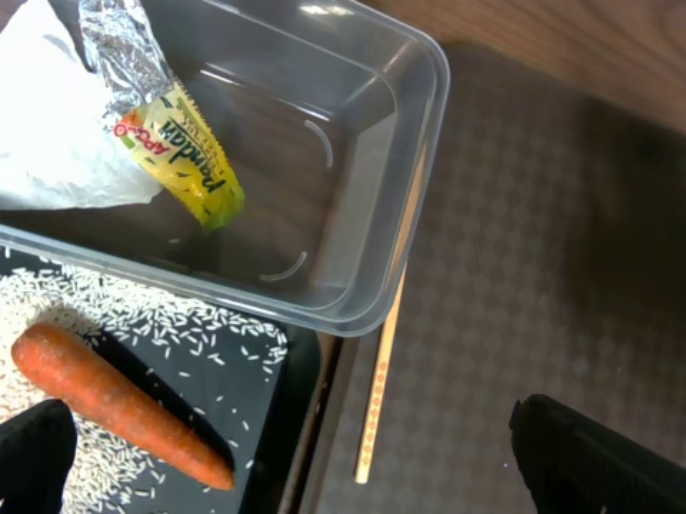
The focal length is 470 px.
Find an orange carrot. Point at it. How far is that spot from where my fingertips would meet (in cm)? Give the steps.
Where the fingertips would meet: at (290, 422), depth ≈ 9.5 cm
Orange carrot: at (73, 376), depth ≈ 22.1 cm
Ahead = object depth − fingertip depth = 22.1 − 9.5 = 12.6 cm
Right of the fingertips ≈ -10.5 cm
Down from the fingertips ≈ 2.3 cm
Total distance = √(ahead² + right² + down²) = √(12.6² + (-10.5)² + 2.3²) = 16.6 cm
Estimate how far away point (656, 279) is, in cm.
33.5
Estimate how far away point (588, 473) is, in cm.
7.3
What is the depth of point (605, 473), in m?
0.069
